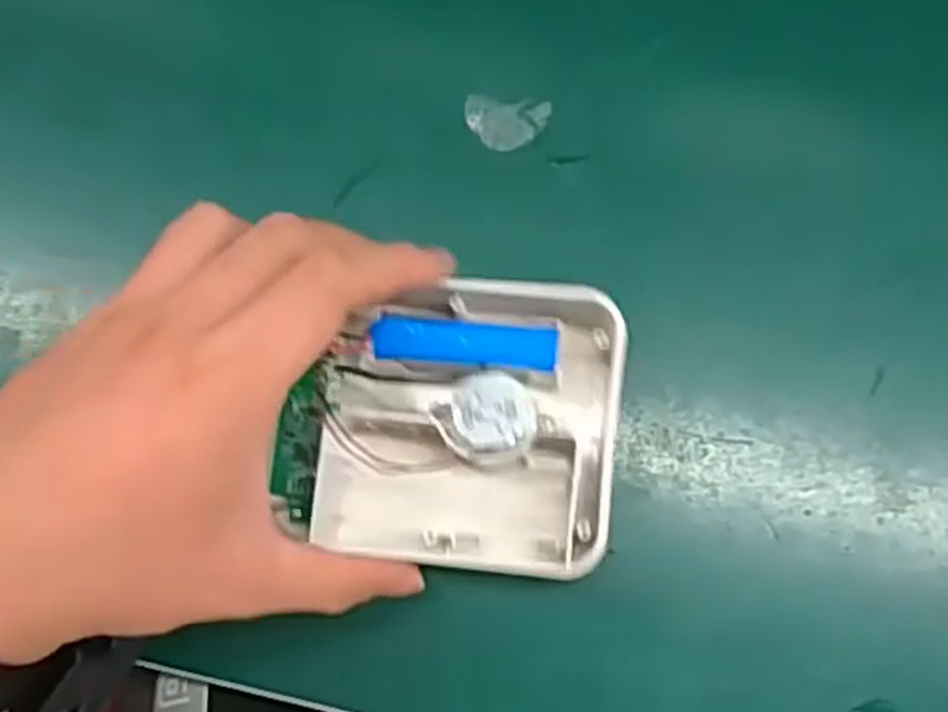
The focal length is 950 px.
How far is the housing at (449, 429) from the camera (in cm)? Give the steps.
Edges: (276, 436), (618, 434)
True size: about 12.4 cm
Apparent size = sqrt((618 - 276)^2 + (436 - 434)^2) = 342 px
Distance from the camera = focal length * true size / apparent size = 950 * 12.4 / 342 = 34.4 cm
